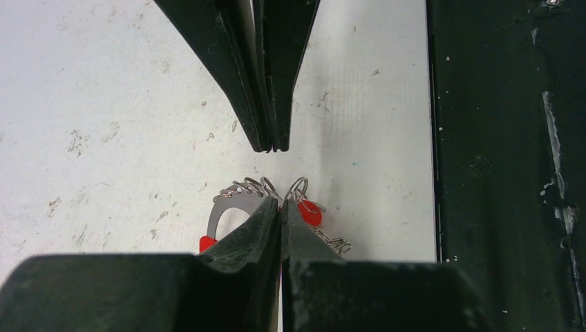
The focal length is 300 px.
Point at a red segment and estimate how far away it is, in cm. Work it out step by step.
Pixel: (312, 214)
Opposite edges: (300, 202), (319, 223)
Size in pixels = sqrt((319 - 300)**2 + (223 - 202)**2) = 28 px
True size ~ 1.9 cm
Depth = focal length * true size / size in pixels = 300 * 1.9 / 28 = 20.4 cm
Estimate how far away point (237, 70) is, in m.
0.102
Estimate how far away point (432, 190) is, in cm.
19.4
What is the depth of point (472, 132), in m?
0.198
